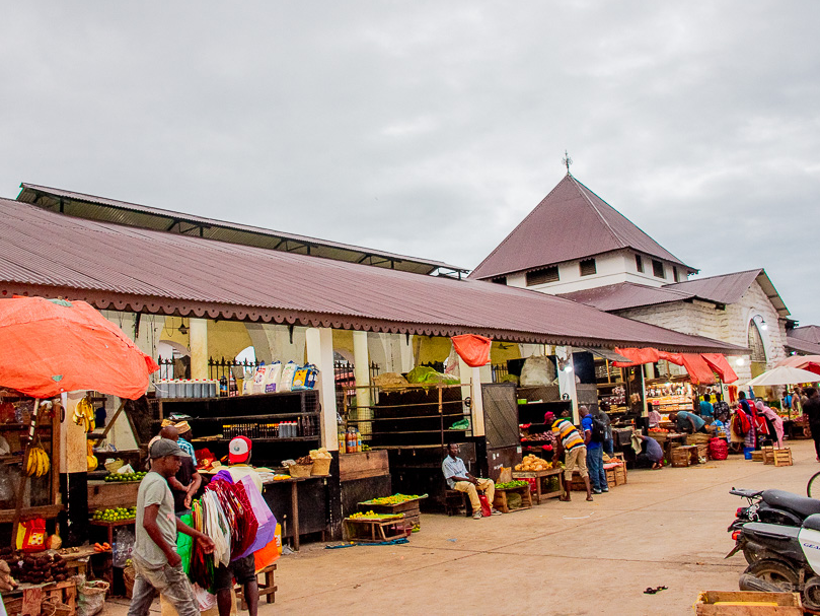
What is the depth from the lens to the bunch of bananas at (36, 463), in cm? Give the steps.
Opposite edges: (37, 446), (38, 477)
True size across the view: about 32.4 cm
Apparent size = sqrt((38 - 37)^2 + (477 - 446)^2) = 31 px
Focal length: about 770 px
Distance = focal length * true size / apparent size = 770 * 32.4 / 31 = 804.8 cm
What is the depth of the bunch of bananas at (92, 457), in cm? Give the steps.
Opposite edges: (91, 439), (93, 471)
True size across the view: about 37.4 cm
Apparent size = sqrt((93 - 91)^2 + (471 - 439)^2) = 32 px
Distance = focal length * true size / apparent size = 770 * 37.4 / 32 = 899.9 cm
